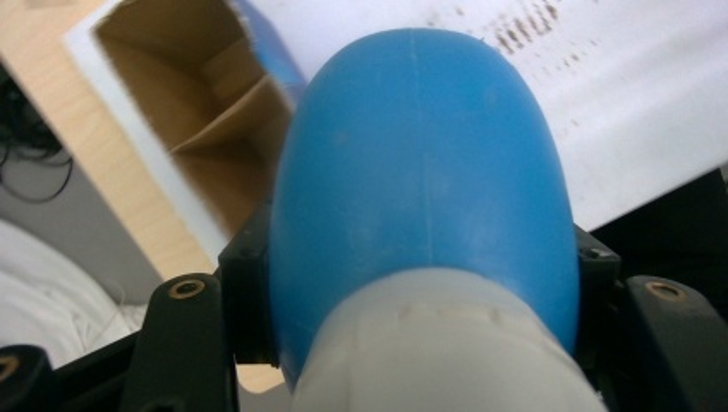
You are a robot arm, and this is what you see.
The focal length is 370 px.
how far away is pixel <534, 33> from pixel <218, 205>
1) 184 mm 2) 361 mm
2

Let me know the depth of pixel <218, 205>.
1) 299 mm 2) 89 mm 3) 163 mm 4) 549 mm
1

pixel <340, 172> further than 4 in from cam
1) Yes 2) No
2

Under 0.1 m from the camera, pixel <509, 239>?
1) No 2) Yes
2

